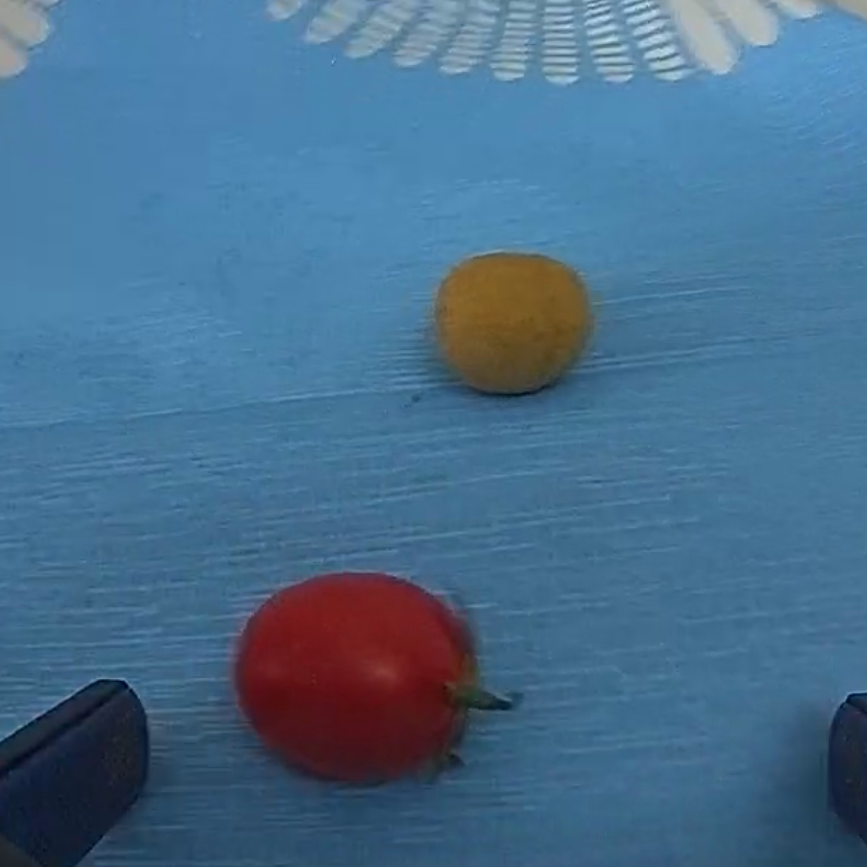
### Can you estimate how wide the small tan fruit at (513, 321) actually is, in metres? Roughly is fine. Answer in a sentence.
From the image, the width of the small tan fruit at (513, 321) is estimated at 0.03m.

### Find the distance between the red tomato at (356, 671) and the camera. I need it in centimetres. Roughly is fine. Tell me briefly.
The red tomato at (356, 671) sits 13cm from the camera.

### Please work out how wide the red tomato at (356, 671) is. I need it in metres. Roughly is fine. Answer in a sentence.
The width across the red tomato at (356, 671) works out to 0.03m.

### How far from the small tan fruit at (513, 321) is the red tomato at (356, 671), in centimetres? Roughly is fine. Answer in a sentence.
The Euclidean distance from the red tomato at (356, 671) to the small tan fruit at (513, 321) measures 7cm.

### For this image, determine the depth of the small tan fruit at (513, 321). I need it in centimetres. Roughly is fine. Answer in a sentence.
The range from the camera to the small tan fruit at (513, 321) is 18cm.

